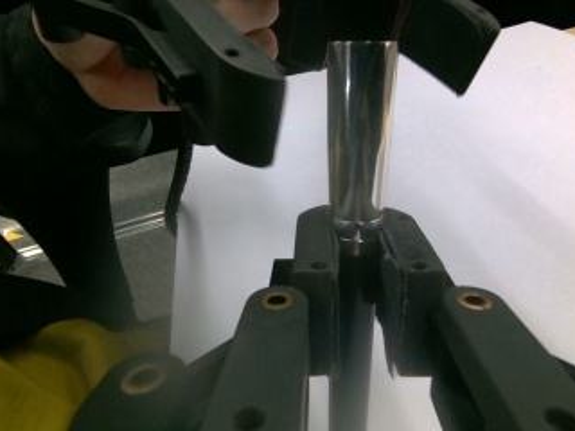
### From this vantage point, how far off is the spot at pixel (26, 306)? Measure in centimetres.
Roughly 33.0 cm.

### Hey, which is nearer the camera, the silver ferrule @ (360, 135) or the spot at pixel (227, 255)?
The silver ferrule @ (360, 135).

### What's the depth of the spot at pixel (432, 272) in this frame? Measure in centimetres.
Roughly 7.0 cm.

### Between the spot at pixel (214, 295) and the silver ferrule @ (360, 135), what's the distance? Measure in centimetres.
Roughly 20.7 cm.

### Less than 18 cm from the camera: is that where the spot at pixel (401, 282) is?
Yes.

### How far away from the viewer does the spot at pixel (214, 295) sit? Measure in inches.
Roughly 10.4 in.

